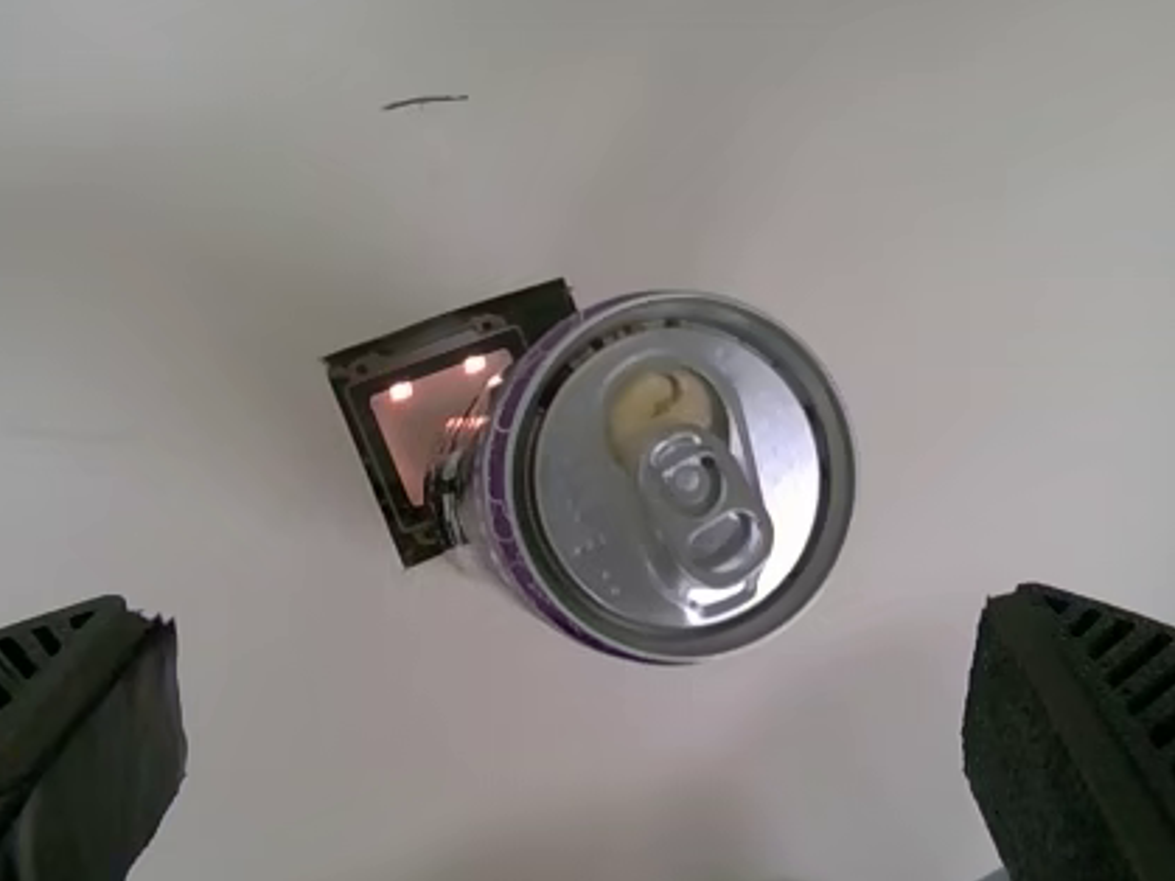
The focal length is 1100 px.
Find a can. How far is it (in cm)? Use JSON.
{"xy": [651, 475], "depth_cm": 15.9}
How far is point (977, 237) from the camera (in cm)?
34.3
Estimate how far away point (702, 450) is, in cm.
15.9
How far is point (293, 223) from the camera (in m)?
0.289
